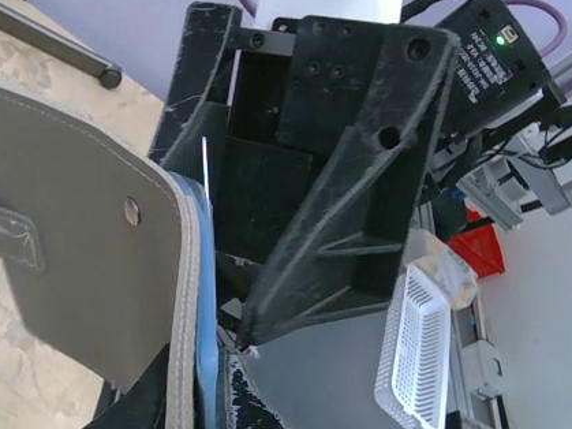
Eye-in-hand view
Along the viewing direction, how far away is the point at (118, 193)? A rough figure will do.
15 centimeters
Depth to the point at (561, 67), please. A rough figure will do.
75 centimeters
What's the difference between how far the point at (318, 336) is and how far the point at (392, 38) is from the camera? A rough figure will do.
55 centimeters
